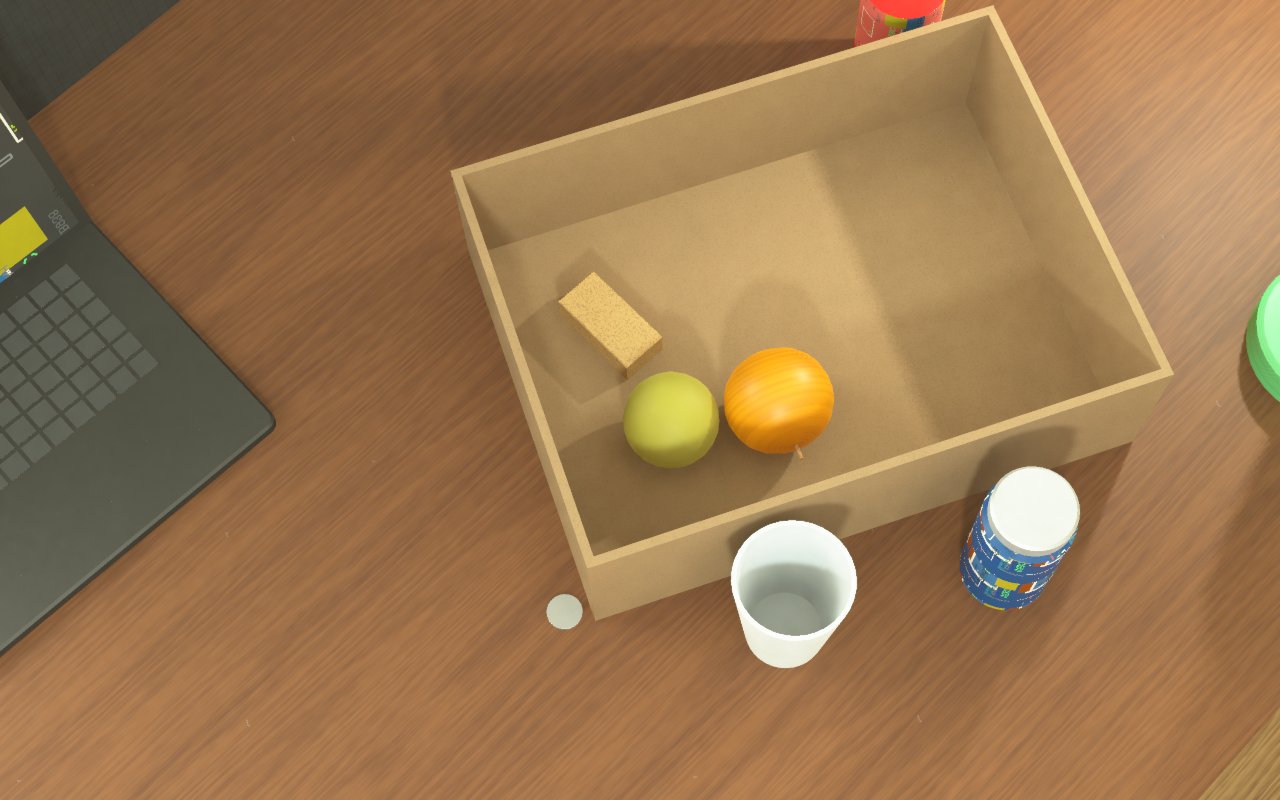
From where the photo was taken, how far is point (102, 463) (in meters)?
1.331

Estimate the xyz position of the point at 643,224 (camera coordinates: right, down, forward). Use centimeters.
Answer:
(0.3, -13.0, 140.5)

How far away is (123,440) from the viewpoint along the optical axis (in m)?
1.338

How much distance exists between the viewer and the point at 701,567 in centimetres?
126.2

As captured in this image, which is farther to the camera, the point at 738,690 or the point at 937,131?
the point at 937,131

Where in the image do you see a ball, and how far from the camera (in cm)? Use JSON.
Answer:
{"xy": [671, 420], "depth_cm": 127.6}

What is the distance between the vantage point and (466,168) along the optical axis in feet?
4.241

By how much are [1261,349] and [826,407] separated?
31.4 centimetres

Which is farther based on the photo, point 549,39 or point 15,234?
point 549,39

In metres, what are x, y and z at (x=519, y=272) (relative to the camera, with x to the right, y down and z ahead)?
(-0.089, -0.094, 1.392)

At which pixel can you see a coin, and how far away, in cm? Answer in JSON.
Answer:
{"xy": [564, 611], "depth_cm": 129.4}

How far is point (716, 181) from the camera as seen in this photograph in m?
1.418

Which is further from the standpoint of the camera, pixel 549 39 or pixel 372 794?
pixel 549 39

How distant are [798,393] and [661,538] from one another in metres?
0.155

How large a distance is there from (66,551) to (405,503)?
0.770ft

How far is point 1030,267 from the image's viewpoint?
1.385 meters

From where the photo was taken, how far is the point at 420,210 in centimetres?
141.7

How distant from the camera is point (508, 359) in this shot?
1.329 meters

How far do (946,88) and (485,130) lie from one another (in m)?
0.349
